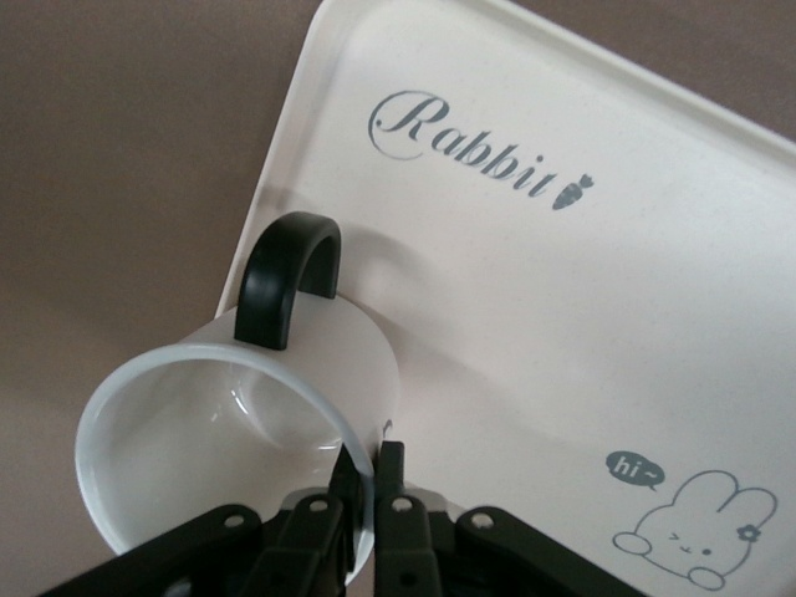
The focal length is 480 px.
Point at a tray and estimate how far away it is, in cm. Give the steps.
Position in the image: (570, 239)
Endpoints: (461, 504), (661, 78)
Size in the image = √((661 - 461)² + (504 - 78)²) = 471 px
Physical size ≈ 20.1 cm
Depth = focal length · physical size / size in the image = 480 · 20.1 / 471 = 20.5 cm
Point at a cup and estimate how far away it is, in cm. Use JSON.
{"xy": [236, 413], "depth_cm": 20.6}
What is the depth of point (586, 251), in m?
0.189
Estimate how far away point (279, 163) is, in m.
0.195
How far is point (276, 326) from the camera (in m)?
0.137
